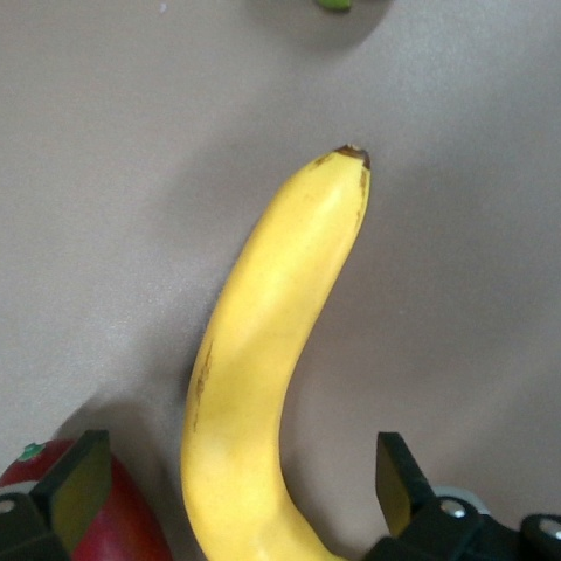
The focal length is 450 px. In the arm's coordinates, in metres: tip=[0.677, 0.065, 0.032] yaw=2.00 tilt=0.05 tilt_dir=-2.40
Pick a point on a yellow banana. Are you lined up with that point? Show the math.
Yellow banana: at (246, 519)
Going straight down, the gripper lands at: (243, 456)
Gap right in the image: about 0.001 m
Gap up in the image: about -0.025 m
Image right, in the arm's axes = (cos(yaw), sin(yaw)) = (cos(2.00), sin(2.00)) = (-0.416, 0.909)
Image up, in the arm's axes = (-sin(yaw), cos(yaw)) = (-0.909, -0.416)
Move = gap right * image right + gap up * image up = 0.001 * (-0.416, 0.909) + (-0.025) * (-0.909, -0.416) = (0.022, 0.011) m
Goal = tip + move = (0.677, 0.065) + (0.022, 0.011) = (0.699, 0.076) m
Distance to move = sqrt(0.022^2 + 0.011^2) = 0.025 m
Lined up (within 0.02 m)? 0.025 >= 0.02, so no
